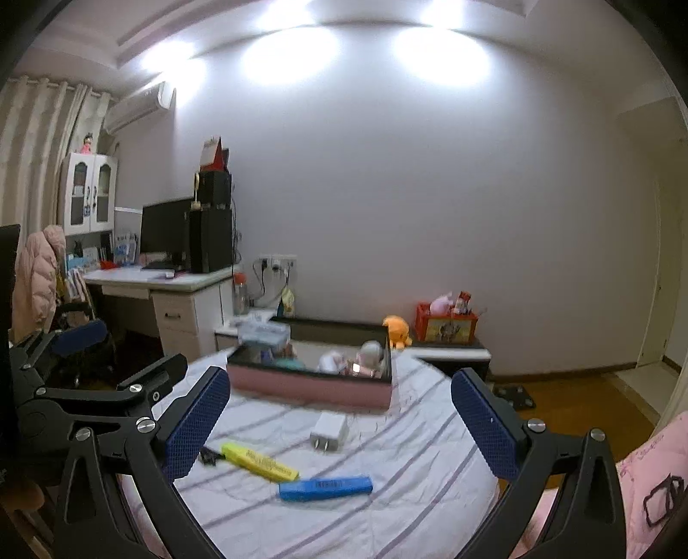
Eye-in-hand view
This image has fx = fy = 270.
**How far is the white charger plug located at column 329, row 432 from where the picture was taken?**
Maybe 12.3in.

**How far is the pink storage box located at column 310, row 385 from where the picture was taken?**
Maybe 15.7in.

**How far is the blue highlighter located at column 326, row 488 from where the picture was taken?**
Maybe 8.9in.

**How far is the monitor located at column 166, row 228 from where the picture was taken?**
Maybe 57.1in.

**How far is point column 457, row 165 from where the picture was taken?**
Maybe 51.6in.

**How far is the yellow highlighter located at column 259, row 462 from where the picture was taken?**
Maybe 10.1in.

